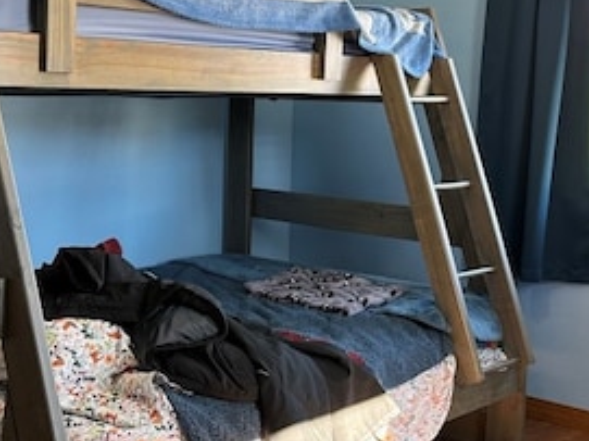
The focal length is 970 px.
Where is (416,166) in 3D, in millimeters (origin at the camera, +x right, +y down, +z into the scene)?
(369, -168, 3019)

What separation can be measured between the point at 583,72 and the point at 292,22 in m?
1.34

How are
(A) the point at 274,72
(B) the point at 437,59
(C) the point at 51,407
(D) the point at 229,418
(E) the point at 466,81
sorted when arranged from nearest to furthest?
(C) the point at 51,407 < (D) the point at 229,418 < (A) the point at 274,72 < (B) the point at 437,59 < (E) the point at 466,81

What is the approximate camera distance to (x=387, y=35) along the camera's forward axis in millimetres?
3054

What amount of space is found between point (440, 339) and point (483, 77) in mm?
1226

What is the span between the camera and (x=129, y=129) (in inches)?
148

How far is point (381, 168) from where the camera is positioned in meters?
4.15

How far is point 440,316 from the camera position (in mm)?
3150

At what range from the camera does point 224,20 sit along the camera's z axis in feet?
8.25

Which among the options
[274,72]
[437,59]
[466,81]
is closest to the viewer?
[274,72]

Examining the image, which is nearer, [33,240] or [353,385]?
[353,385]

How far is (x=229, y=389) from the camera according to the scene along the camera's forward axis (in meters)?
2.31

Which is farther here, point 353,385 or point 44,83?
point 353,385

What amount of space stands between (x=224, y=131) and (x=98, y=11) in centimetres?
195

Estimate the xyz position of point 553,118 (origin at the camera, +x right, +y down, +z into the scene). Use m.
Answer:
(0.93, -0.37, 3.62)

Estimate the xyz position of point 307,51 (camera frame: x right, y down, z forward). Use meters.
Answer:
(0.04, -0.50, 2.85)

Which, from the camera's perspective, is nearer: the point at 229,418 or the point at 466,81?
the point at 229,418

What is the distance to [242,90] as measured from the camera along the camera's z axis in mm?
2637

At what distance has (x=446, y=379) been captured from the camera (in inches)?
118

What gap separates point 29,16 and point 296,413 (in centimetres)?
113

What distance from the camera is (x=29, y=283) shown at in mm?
1942

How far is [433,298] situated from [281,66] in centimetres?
105

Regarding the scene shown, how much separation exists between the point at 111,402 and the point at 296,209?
180cm
